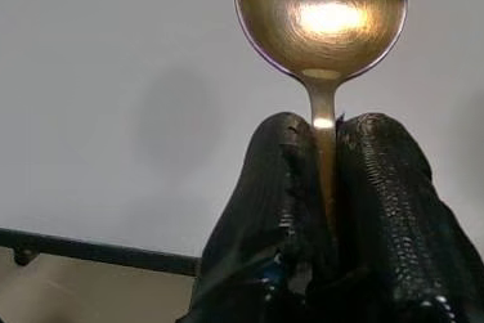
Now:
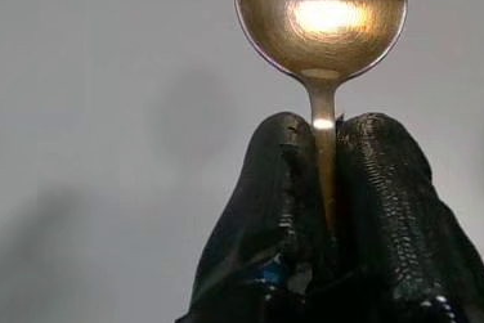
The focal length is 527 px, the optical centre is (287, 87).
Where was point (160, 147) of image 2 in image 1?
[135, 67]
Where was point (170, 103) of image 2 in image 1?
[141, 33]
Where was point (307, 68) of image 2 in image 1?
moved
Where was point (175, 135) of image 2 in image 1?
[148, 57]
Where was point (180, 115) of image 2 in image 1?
[151, 41]
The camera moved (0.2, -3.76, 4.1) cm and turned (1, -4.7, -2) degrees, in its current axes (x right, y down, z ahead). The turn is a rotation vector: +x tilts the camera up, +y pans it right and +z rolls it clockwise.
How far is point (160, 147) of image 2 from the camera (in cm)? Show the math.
Match in image 1: (135, 67)
Lens distortion: small
With the camera's turn undone = (135, 67) rotated by (-1, 4.7, 2) degrees = (182, 72)
Parallax in y = 72 - 147 = -75 px
Pixels from centre = 72 - 87 = -15 px
Depth = (focal length * move down - pixels from centre * move ahead) / parallax = (527 * (-3.76) - (-15) * 4.1) / (-75) = (-1981.52 - (-61.5)) / (-75) = -1920.02 / (-75) = 25.6 cm
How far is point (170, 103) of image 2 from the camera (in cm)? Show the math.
Match in image 1: (141, 33)
Lens distortion: small
With the camera's turn undone = (141, 33) rotated by (-1, 4.7, 2) degrees = (189, 39)
Parallax in y = 39 - 103 = -64 px
Pixels from centre = 39 - 87 = -48 px
Depth = (focal length * move down - pixels from centre * move ahead) / parallax = (527 * (-3.76) - (-48) * 4.1) / (-64) = (-1981.52 - (-196.8)) / (-64) = -1784.72 / (-64) = 27.9 cm
